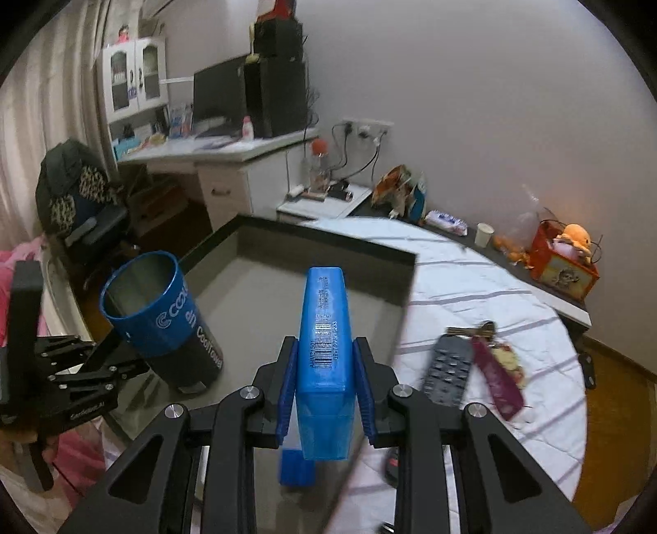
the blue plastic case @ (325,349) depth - 10.9 cm
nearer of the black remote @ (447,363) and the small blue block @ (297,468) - the small blue block
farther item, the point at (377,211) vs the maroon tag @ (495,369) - the point at (377,211)
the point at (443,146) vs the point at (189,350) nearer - the point at (189,350)
